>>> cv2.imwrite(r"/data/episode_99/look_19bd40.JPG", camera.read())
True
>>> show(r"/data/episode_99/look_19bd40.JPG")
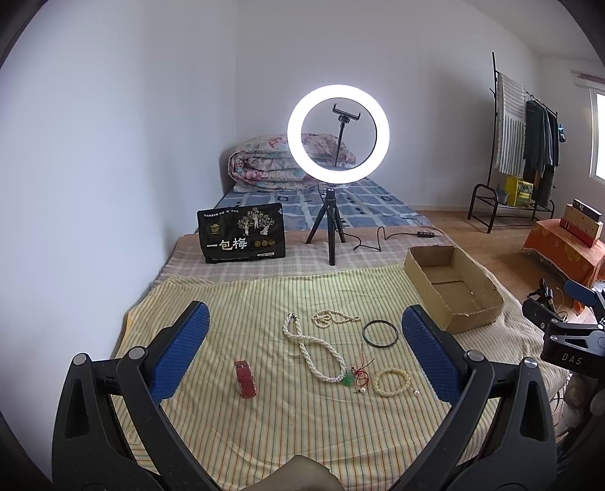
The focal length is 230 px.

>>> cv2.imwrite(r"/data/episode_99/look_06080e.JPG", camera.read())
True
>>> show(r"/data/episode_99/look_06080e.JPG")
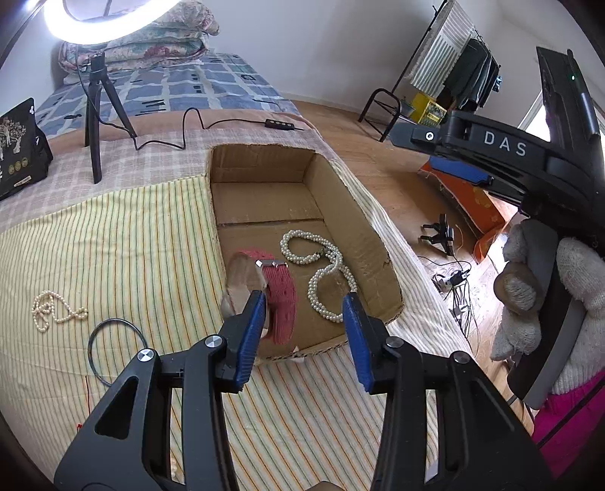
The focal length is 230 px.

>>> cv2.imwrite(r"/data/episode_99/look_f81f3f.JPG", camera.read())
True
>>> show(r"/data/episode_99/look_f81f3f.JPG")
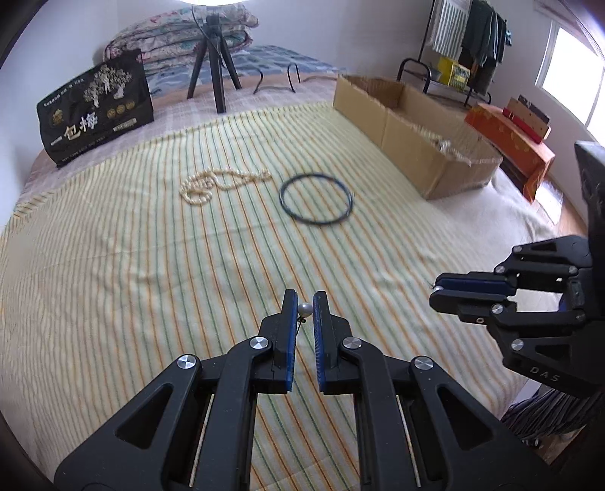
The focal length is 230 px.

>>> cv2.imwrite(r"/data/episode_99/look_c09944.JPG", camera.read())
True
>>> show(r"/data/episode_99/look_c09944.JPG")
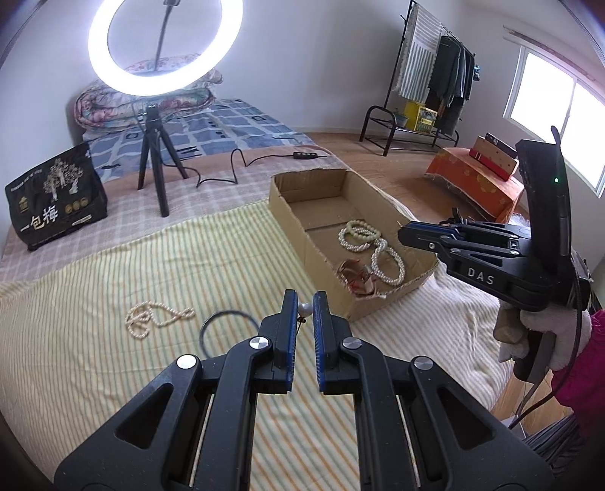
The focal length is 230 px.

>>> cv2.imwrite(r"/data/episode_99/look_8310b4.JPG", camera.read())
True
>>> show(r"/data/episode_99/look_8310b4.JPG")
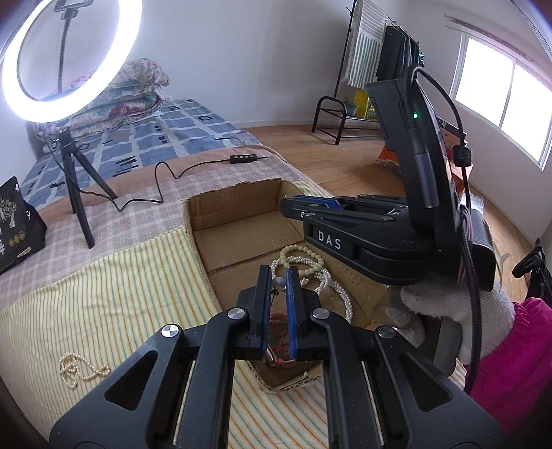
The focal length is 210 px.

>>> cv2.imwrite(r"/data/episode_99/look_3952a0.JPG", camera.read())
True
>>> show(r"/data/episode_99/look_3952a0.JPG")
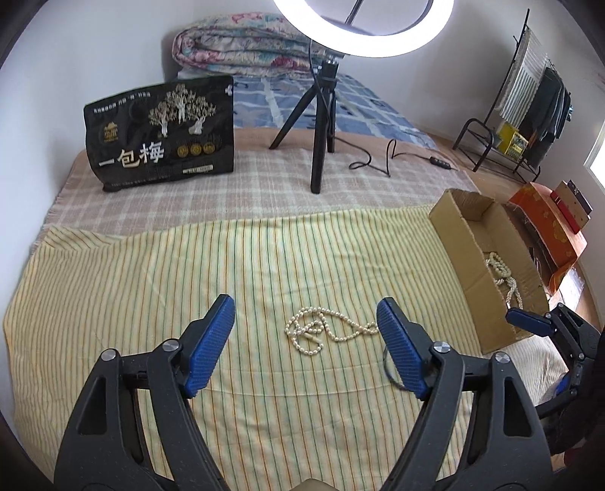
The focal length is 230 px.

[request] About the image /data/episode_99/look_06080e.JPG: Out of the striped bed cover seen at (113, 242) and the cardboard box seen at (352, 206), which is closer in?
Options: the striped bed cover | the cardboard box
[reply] the striped bed cover
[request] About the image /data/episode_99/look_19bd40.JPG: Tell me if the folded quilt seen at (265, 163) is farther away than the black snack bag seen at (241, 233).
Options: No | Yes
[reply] Yes
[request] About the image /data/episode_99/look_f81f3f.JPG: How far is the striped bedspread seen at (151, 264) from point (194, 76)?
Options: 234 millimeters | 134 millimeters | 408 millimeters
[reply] 408 millimeters
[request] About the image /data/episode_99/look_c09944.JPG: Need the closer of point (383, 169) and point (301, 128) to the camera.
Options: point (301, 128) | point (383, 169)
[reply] point (383, 169)
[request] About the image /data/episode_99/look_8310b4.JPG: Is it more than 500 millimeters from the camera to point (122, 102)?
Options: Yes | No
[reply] Yes
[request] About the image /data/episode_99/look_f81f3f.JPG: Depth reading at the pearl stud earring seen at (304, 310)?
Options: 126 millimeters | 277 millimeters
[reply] 126 millimeters
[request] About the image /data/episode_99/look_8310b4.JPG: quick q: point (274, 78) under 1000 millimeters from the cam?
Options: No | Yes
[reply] No
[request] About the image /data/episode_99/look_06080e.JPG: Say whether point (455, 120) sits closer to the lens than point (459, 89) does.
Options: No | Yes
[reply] Yes
